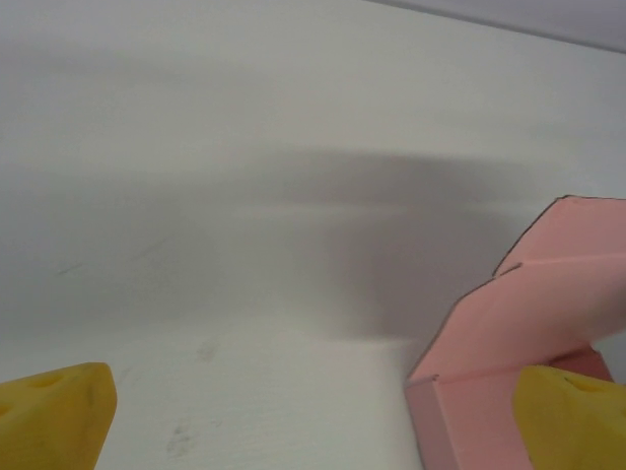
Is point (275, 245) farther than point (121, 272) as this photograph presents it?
Yes

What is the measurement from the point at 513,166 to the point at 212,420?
38.7 cm

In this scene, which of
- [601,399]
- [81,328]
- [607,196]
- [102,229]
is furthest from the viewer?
[607,196]

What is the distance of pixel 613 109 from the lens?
55.7 centimetres

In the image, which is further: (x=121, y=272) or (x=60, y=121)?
(x=60, y=121)

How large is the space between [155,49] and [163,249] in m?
0.188

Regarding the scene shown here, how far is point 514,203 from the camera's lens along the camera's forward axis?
40.8cm

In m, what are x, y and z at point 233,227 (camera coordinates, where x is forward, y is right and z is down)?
(0.293, -0.058, -0.005)

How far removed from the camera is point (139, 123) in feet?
0.998

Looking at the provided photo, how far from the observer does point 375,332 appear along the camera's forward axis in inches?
11.61

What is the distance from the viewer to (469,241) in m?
0.365

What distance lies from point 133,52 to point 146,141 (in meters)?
0.092

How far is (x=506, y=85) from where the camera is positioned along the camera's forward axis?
49.6 centimetres

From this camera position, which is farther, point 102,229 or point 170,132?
point 170,132

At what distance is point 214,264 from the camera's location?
0.906 ft

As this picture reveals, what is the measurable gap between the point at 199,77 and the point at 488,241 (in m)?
0.300

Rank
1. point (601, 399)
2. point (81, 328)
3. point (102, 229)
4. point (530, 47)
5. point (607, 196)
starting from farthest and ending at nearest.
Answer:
1. point (530, 47)
2. point (607, 196)
3. point (102, 229)
4. point (81, 328)
5. point (601, 399)

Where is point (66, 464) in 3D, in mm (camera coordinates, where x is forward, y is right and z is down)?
(77, -49, 46)

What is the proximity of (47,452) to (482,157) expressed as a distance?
434 mm

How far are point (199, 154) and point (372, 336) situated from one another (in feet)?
0.629

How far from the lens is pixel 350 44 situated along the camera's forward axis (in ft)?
1.411

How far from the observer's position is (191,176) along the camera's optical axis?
299mm

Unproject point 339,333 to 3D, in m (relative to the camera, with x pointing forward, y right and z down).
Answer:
(0.285, 0.019, 0.070)
